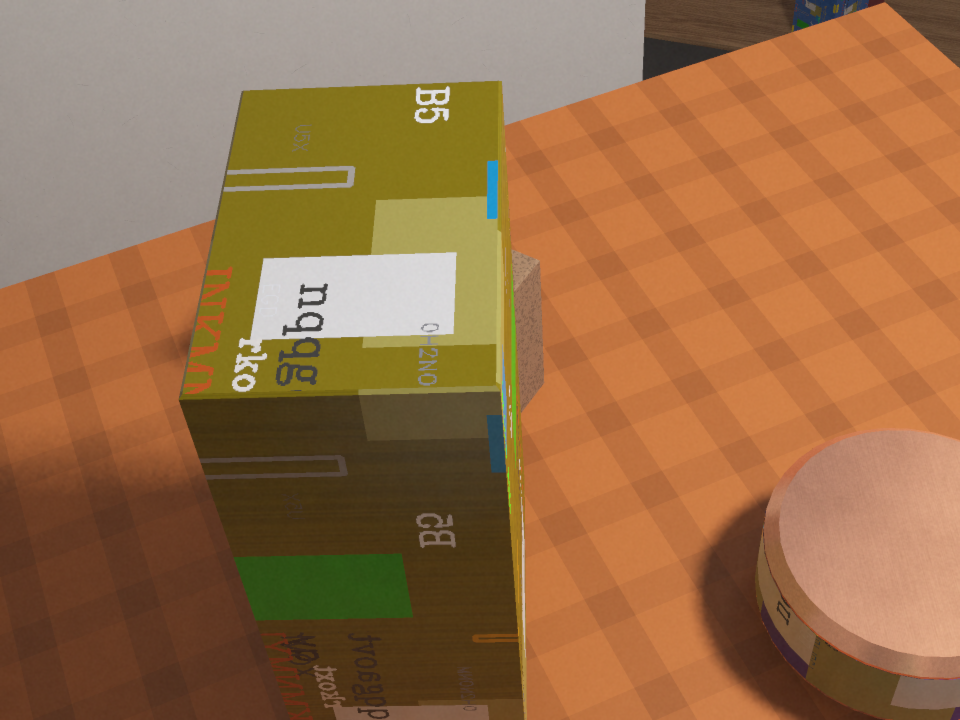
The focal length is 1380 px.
Q: Assess if the spot at pixel <457, 517> is at a larger distance from the camera than the spot at pixel <361, 58>.
A: nope
Q: The box at <369, 398> is how far from the camera?
A: ~271 mm
Q: From the spot at pixel <796, 186>, how far is the box at <369, 398>?
A: ~318 mm
Q: How far is the spot at pixel <393, 481> from where the picture was taken?
A: ~291 mm
